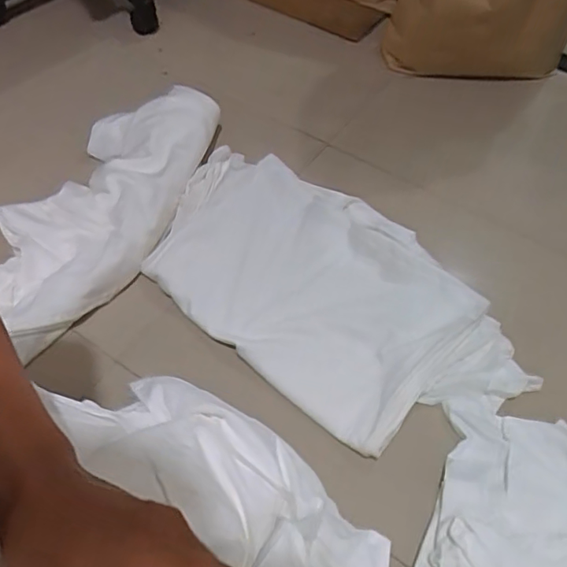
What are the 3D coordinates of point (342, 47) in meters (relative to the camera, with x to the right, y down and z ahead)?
(0.142, -0.561, 1.282)

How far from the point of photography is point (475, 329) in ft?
2.610

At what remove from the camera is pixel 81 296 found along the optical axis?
0.811m

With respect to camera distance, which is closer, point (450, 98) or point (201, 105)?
point (201, 105)

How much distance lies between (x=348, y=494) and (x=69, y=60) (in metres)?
1.209

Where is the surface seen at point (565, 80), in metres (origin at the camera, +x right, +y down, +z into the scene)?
(0.638, -0.459, 1.220)

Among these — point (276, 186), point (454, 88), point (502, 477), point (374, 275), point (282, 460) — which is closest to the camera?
point (282, 460)

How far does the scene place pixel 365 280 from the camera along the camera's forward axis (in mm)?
854

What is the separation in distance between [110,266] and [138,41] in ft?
2.339

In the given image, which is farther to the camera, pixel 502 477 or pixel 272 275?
pixel 272 275

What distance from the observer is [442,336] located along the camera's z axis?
786 mm

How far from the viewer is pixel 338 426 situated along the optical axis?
738 millimetres

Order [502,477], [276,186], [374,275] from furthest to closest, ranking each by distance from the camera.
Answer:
[276,186]
[374,275]
[502,477]

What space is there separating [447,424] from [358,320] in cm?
19.4

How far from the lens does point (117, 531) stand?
0.269 metres

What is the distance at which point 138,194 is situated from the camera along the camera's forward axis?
2.932ft

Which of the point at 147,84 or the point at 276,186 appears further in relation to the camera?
the point at 147,84

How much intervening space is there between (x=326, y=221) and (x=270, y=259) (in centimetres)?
12.3

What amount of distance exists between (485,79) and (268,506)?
3.616ft

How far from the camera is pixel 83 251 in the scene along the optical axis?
856 mm

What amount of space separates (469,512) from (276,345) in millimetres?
334

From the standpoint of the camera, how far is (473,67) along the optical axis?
1149 mm

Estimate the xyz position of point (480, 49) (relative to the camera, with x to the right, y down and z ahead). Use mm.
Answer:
(399, -474, 1090)
